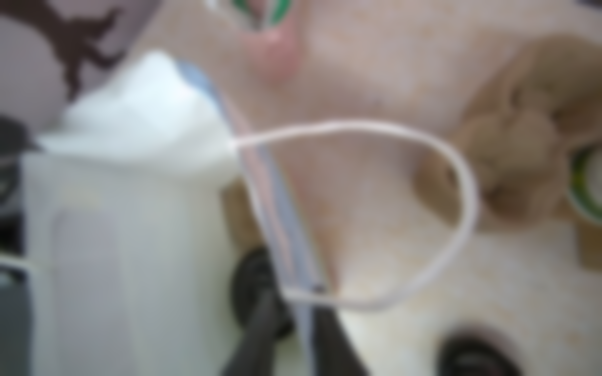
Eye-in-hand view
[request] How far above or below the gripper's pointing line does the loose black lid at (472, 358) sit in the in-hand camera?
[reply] Down 22.3 centimeters.
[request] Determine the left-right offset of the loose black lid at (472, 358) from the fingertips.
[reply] Right 22.9 centimeters.
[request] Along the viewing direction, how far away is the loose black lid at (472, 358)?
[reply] About 26.6 centimeters.
